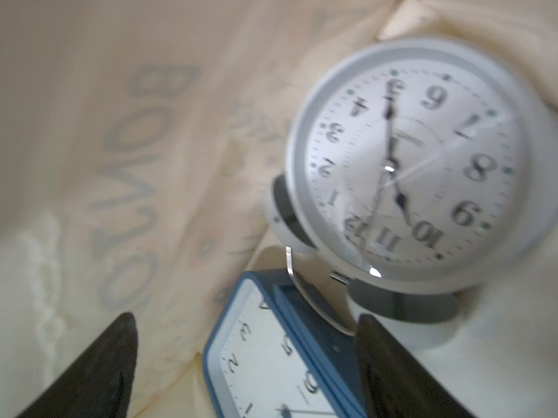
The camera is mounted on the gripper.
Exchanging the blue alarm clock at (279,362) with the white round alarm clock at (423,185), does the white round alarm clock at (423,185) travel toward the image's right or left side?
left
Two claims: the white round alarm clock at (423,185) is to the left of the blue alarm clock at (279,362), or the white round alarm clock at (423,185) is to the right of the blue alarm clock at (279,362), from the camera's view. Which direction appears in the true claim: right or left?
right
Suppose the image is a map with north at the top. Is the white round alarm clock at (423,185) north of the blue alarm clock at (279,362)?
yes
